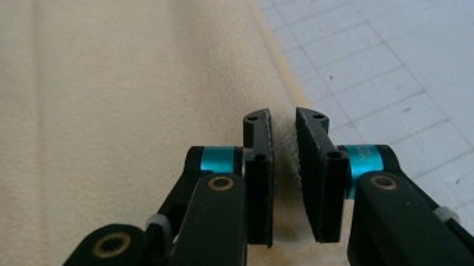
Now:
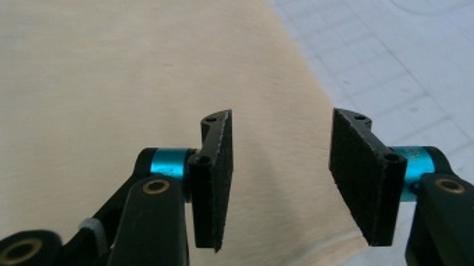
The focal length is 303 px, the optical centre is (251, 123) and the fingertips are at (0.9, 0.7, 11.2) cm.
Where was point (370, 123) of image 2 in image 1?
[327, 122]
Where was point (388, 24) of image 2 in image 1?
[385, 10]
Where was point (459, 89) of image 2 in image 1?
[462, 86]
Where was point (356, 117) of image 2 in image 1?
[314, 116]
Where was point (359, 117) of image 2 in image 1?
[317, 116]
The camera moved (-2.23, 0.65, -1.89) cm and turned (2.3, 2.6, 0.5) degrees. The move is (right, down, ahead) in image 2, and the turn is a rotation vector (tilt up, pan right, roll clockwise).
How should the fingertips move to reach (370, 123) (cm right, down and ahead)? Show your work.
Match in image 1: (327, 122)
Lens distortion: small
Corrected for the turn = (327, 122) rotated by (-2.3, -2.6, -0.5) degrees = (313, 134)
Disparity in x = 313 − 370 = -57 px
Pixels from centre = 313 − 251 = 62 px
Depth = (focal length × move right − pixels from centre × move ahead) / disparity = (303 × (-2.23) − 62 × (-1.89)) / (-57) = (-675.69 − (-117.18)) / (-57) = -558.51 / (-57) = 9.8 cm
Right of the camera = (x − centre x) × depth / focal length = (370 − 251) × 9.8 / 303 = 3.8 cm
Down from the camera = (y − centre y) × depth / focal length = (123 − 123) × 9.8 / 303 = 0.0 cm
From the fingertips = (right, down, depth) − fingertips = (3.8, 0.0, 9.8) − (0.9, 0.7, 11.2) = (2.9, -0.7, -1.4) cm
Would closing now pinch that exact spot? maybe
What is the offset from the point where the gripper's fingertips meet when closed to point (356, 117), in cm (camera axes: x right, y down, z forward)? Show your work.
Match in image 1: (314, 116)
Lens distortion: small
Corrected for the turn = (314, 116) rotated by (-2.3, -2.6, -0.5) degrees = (300, 128)
Disparity in x = 300 − 356 = -56 px
Pixels from centre = 300 − 251 = 49 px
Depth = (focal length × move right − pixels from centre × move ahead) / disparity = (303 × (-2.23) − 49 × (-1.89)) / (-56) = (-675.69 − (-92.61)) / (-56) = -583.08 / (-56) = 10.4 cm
Right of the camera = (x − centre x) × depth / focal length = (356 − 251) × 10.4 / 303 = 3.6 cm
Down from the camera = (y − centre y) × depth / focal length = (117 − 123) × 10.4 / 303 = -0.2 cm
From the fingertips = (right, down, depth) − fingertips = (3.6, -0.2, 10.4) − (0.9, 0.7, 11.2) = (2.7, -0.9, -0.8) cm
Would closing now pinch that exact spot? maybe
